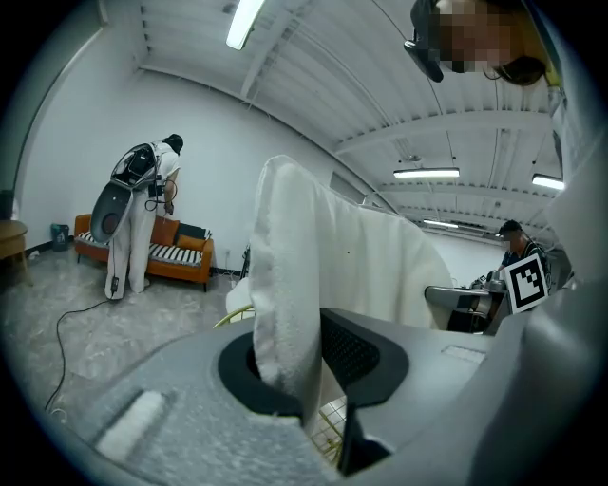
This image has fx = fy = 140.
What is the Euclidean distance between the orange sofa at (180, 253) and the surface at (273, 131)? No need to be exact. -> 2.3 m.
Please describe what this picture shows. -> A gripper holds a piece of white fabric in a large room with a white ceiling, while a person wearing equipment on their back stands beside an orange sofa and other people are nearby.
I wonder if the orange sofa at (180, 253) is further away from the camera than the surface at (353, 125). Return a boolean. -> False
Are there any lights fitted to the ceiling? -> Yes, there are.
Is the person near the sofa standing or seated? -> The person near the sofa is standing.
If I'm looking through this camera, how far away is the surface at (199, 124)? No need to be exact. -> 1.4 m.
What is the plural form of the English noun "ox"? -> Oxen.
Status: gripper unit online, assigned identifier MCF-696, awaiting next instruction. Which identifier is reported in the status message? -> The reported identifier is MCF-696.
